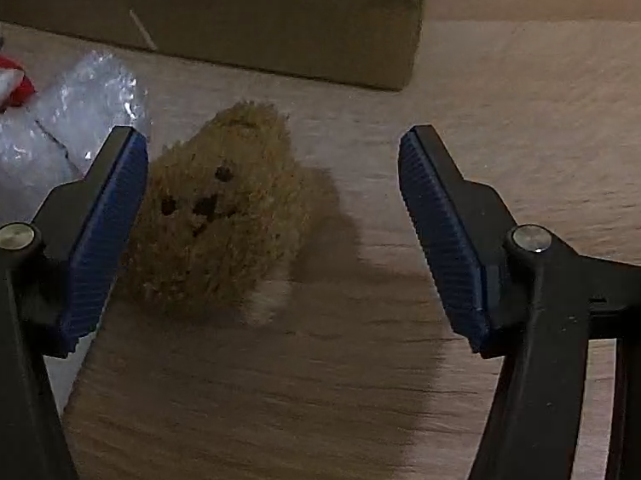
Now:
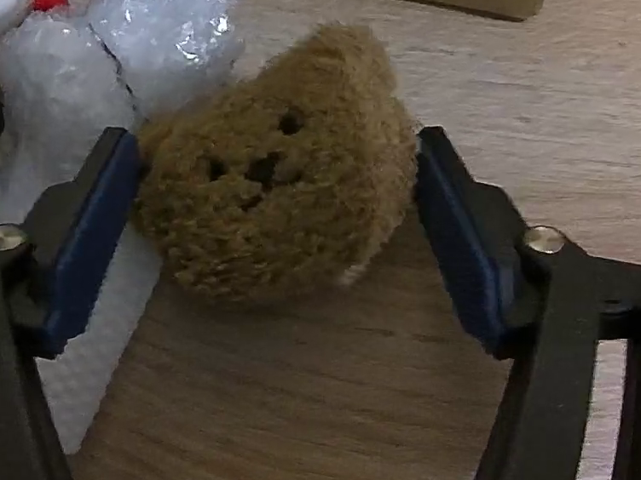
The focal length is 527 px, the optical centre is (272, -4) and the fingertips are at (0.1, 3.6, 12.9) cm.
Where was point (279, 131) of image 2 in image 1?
[216, 178]
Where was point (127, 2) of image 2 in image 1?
[64, 99]
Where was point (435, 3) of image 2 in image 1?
[328, 80]
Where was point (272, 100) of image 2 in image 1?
[209, 155]
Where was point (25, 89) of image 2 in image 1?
out of view
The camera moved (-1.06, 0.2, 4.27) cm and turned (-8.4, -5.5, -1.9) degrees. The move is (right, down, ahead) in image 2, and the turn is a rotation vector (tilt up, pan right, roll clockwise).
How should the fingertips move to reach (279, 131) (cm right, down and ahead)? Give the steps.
Same point in image 1: (216, 178)
Lens distortion: too large to triangulate
Depth by eye ≈ 10.9 cm
Right of the camera = (x − centre x) × depth / focal length = (279 − 272) × 10.9 / 527 = 0.1 cm
Down from the camera = (y − centre y) × depth / focal length = (131 − (-4)) × 10.9 / 527 = 2.8 cm
Offset = (right, down, depth) − fingertips = (0.1, 2.8, 10.9) − (0.1, 3.6, 12.9) = (0.0, -0.8, -2.0) cm
If I closed now, would that point be between the fingertips? maybe
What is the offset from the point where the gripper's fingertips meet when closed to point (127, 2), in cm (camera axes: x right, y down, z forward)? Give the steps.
Same point in image 1: (64, 99)
Lens distortion: too large to triangulate
Depth by eye ≈ 13.4 cm
Right of the camera = (x − centre x) × depth / focal length = (127 − 272) × 13.4 / 527 = -3.7 cm
Down from the camera = (y − centre y) × depth / focal length = (2 − (-4)) × 13.4 / 527 = 0.2 cm
Offset = (right, down, depth) − fingertips = (-3.7, 0.2, 13.4) − (0.1, 3.6, 12.9) = (-3.8, -3.4, 0.5) cm
If I closed now, would that point be between the fingertips? no
